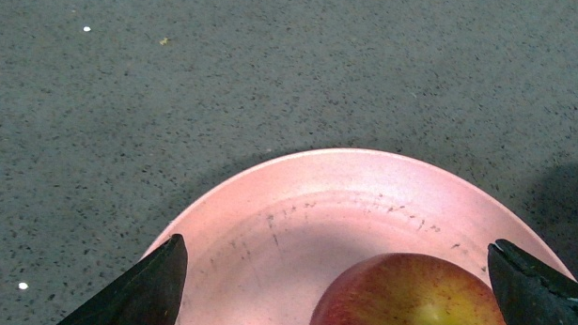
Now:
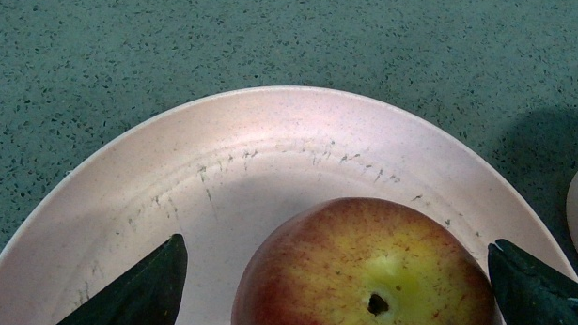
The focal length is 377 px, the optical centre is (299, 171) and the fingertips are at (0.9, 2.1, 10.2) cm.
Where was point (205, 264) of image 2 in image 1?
[274, 300]
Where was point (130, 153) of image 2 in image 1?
[214, 205]
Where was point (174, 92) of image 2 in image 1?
[242, 147]
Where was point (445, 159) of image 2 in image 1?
[480, 213]
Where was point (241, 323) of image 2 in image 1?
out of view
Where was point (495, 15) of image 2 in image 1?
[522, 74]
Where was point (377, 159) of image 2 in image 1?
[419, 210]
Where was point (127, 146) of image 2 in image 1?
[213, 199]
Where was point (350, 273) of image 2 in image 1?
[405, 318]
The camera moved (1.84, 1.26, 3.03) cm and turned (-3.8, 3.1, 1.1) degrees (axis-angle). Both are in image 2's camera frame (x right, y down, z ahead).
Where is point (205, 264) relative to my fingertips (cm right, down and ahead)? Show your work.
Same point in image 1: (274, 300)
Lens distortion: small
Corrected for the turn = (274, 300) rotated by (3.8, -3.1, -1.1) degrees = (256, 274)
Parallax in x = 256 - 205 = 51 px
Pixels from centre = 256 - 299 = -43 px
Depth = (focal length * move right - pixels from centre * move ahead) / parallax = (377 * 1.84 - (-43) * 3.03) / 51 = (693.68 - (-130.29)) / 51 = 823.97 / 51 = 16.2 cm
Right of the camera = (x - centre x) * depth / focal length = (205 - 299) * 16.2 / 377 = -4.0 cm
Down from the camera = (y - centre y) * depth / focal length = (264 - 171) * 16.2 / 377 = 4.0 cm
From the fingertips = (right, down, depth) - fingertips = (-4.0, 4.0, 16.2) - (0.9, 2.1, 10.2) = (-4.9, 1.9, 6.0) cm
Would closing now pinch that exact spot? no
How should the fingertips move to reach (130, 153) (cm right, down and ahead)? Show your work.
Same point in image 1: (214, 205)
Lens distortion: small
Corrected for the turn = (214, 205) rotated by (3.8, -3.1, -1.1) degrees = (193, 182)
Parallax in x = 193 - 130 = 63 px
Pixels from centre = 193 - 299 = -106 px
Depth = (focal length * move right - pixels from centre * move ahead) / parallax = (377 * 1.84 - (-106) * 3.03) / 63 = (693.68 - (-321.18)) / 63 = 1014.86 / 63 = 16.1 cm
Right of the camera = (x - centre x) * depth / focal length = (130 - 299) * 16.1 / 377 = -7.2 cm
Down from the camera = (y - centre y) * depth / focal length = (153 - 171) * 16.1 / 377 = -0.8 cm
From the fingertips = (right, down, depth) - fingertips = (-7.2, -0.8, 16.1) - (0.9, 2.1, 10.2) = (-8.1, -2.9, 5.9) cm
Would closing now pinch that exact spot? no
